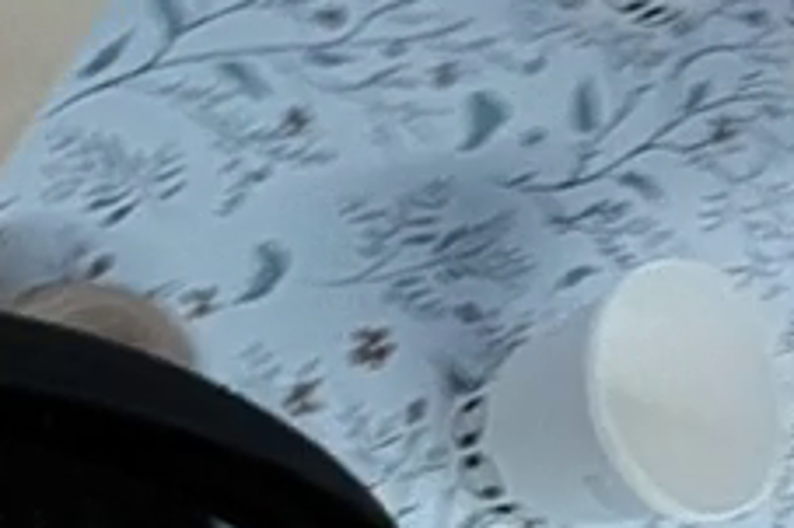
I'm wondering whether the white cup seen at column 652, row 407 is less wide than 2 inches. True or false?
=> false
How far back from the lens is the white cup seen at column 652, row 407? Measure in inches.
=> 14.9
